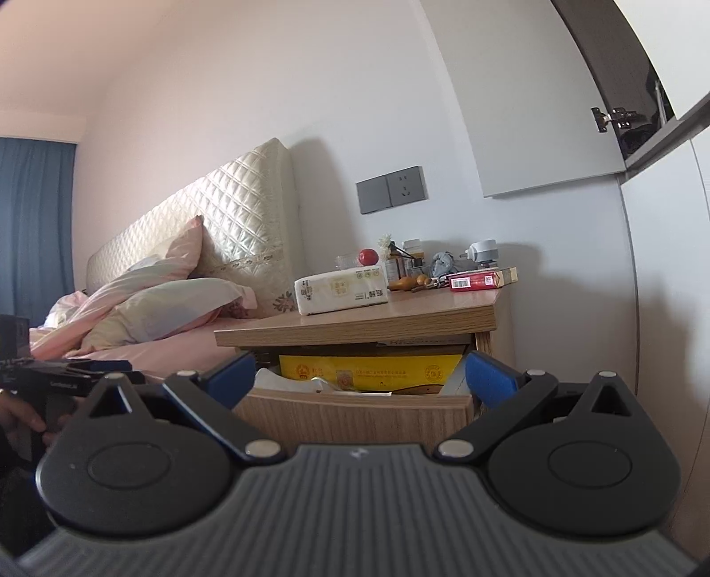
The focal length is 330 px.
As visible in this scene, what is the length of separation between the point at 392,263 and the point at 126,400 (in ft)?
2.248

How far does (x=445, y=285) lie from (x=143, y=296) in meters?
0.601

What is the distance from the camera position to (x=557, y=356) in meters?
0.631

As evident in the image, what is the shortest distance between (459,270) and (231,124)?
0.921 m

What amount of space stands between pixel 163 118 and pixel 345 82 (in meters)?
1.025

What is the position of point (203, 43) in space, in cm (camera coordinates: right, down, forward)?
(-72.3, -106.2, 112.1)

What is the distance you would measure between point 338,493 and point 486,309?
26.1 cm

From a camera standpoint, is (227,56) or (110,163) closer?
(227,56)

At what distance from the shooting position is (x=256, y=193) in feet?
2.716

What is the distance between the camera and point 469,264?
26.04 inches

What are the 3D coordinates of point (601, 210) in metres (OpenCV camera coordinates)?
(0.520, -0.137, 0.564)

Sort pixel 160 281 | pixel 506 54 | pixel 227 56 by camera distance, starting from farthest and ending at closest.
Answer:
1. pixel 227 56
2. pixel 160 281
3. pixel 506 54

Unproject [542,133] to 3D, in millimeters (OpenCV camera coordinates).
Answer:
(394, -302, 587)

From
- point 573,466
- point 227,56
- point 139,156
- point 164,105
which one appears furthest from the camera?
point 139,156

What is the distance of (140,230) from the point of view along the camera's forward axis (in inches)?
45.63

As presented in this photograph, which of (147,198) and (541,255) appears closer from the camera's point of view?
(541,255)

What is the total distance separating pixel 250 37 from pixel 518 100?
1.013m

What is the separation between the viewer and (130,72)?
1.506m

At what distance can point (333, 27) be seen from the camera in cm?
82.4

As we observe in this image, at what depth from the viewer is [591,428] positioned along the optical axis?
5.3cm

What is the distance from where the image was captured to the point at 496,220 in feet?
2.229

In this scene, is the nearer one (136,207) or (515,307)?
(515,307)

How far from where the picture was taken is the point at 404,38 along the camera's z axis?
2.397ft
